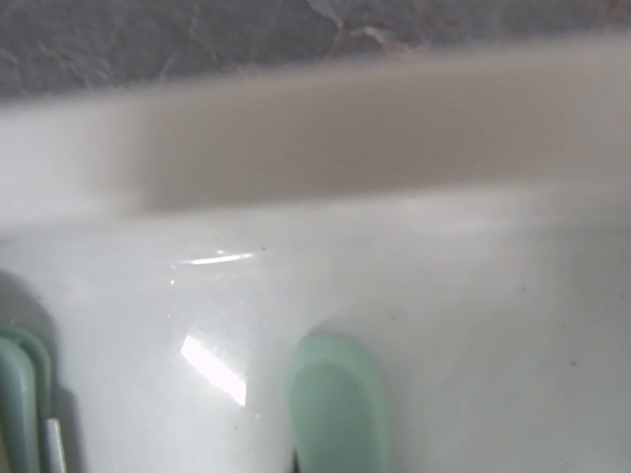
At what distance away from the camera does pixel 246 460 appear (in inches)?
3.64

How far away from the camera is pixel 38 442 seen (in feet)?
0.296

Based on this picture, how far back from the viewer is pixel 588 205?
0.077m

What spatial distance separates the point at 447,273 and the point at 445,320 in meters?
0.010

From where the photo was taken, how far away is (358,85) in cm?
8.0

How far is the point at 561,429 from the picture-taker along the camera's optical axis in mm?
83

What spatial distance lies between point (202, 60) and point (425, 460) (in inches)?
3.99

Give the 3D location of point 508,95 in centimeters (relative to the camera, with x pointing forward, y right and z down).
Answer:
(7.7, 4.1, -2.7)

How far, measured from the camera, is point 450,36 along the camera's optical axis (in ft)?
0.253

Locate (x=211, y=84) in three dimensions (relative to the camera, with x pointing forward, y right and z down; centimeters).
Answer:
(8.4, -2.2, -3.0)

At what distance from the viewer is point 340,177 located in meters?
0.083

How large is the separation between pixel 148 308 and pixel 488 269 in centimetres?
7.9

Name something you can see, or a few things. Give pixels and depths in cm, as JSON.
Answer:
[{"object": "teal handle", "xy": [12, 391], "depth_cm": 8.5}, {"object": "mint-green fruit knife", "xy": [340, 420], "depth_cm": 8.6}]

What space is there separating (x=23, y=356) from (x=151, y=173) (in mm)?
48

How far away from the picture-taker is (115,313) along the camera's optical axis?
91 millimetres
